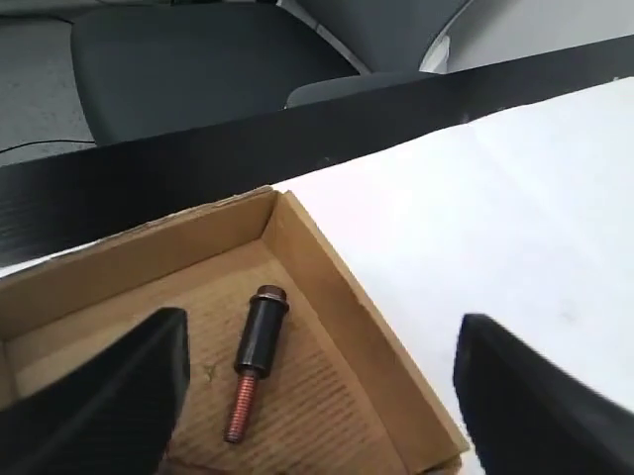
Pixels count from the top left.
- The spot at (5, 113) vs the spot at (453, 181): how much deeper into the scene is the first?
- The difference in camera distance, the spot at (5, 113) minus the spot at (453, 181), is 32.9 inches.
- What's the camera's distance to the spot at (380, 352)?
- From where the picture was taken, the spot at (380, 352) is about 9.0 inches away.
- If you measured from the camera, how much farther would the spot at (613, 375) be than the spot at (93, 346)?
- The spot at (613, 375) is more remote from the camera than the spot at (93, 346) by 2.5 inches.
